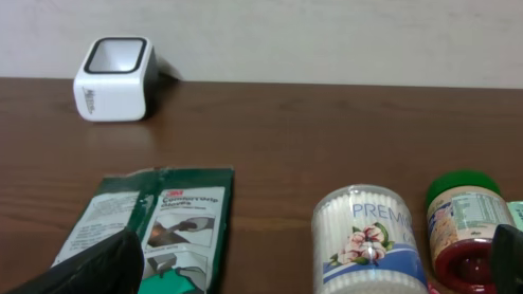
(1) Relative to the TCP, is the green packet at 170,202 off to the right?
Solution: No.
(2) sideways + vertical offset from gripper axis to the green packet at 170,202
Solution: 132 mm left, 122 mm down.
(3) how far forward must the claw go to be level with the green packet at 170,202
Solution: About 192 mm.
